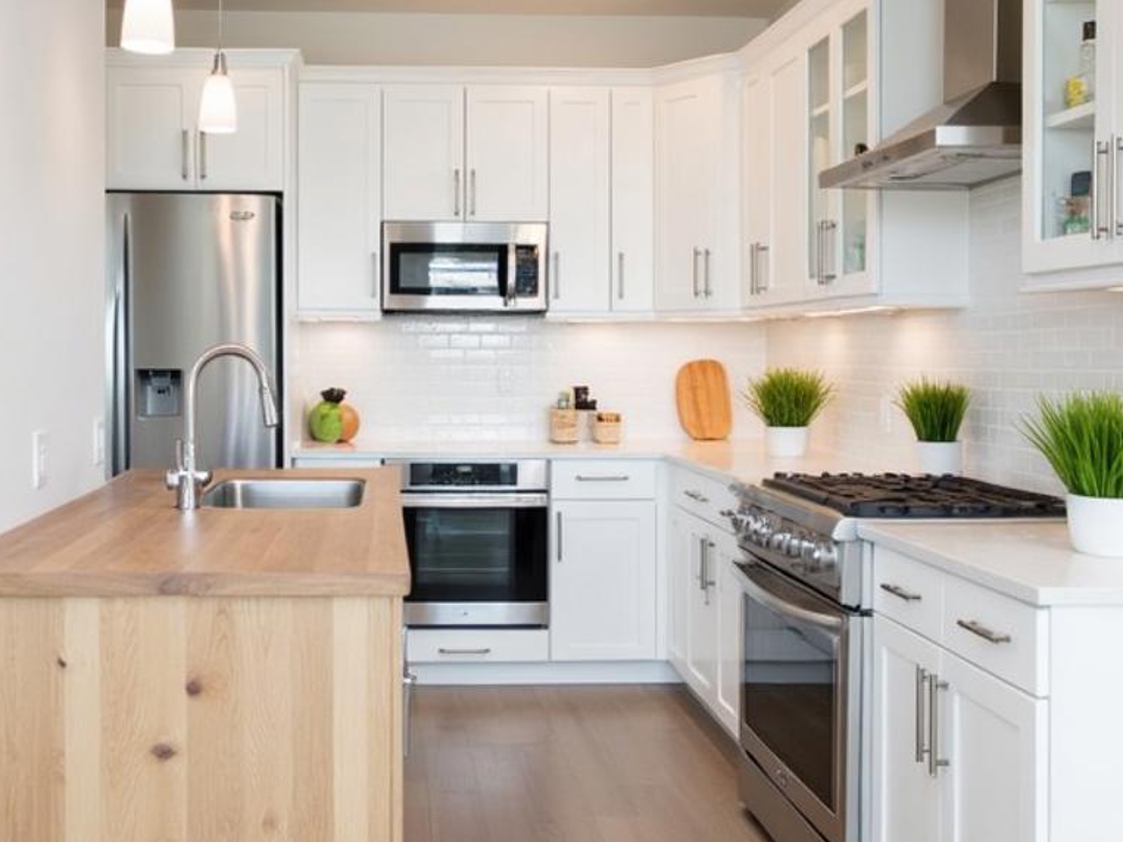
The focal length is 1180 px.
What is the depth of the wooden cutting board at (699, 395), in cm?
503.9
